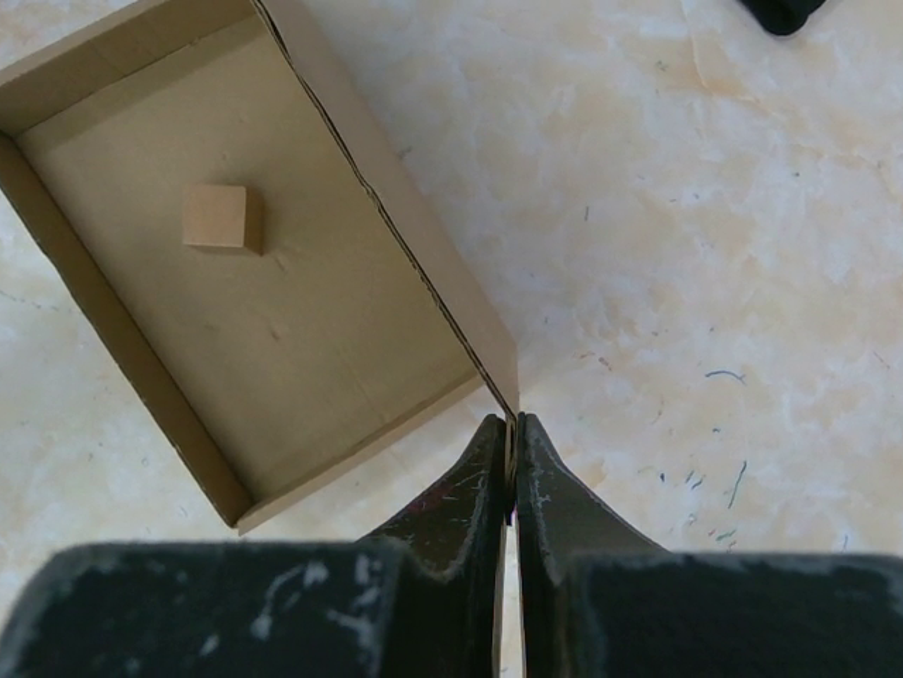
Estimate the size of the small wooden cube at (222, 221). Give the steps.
Real size ≈ 2.7 cm
Opposite edges: (222, 185), (222, 250)
Size in the image = 250 − 185 = 65 px
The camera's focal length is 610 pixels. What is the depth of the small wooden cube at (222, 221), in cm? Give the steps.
Distance from the camera = focal length × real size ÷ size in the image = 610 × 2.7 ÷ 65 = 25.3 cm
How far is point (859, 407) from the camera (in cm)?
31.0
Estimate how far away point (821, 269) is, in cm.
30.8
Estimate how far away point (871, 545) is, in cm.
31.1
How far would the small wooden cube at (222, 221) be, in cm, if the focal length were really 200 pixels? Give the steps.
Distance from the camera = focal length × real size ÷ size in the image = 200 × 2.7 ÷ 65 = 8.3 cm
